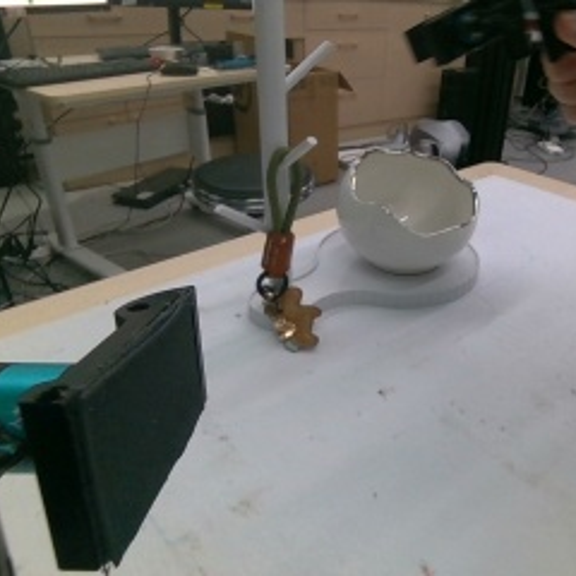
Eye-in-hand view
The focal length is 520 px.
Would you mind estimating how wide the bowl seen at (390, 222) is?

About 134 millimeters.

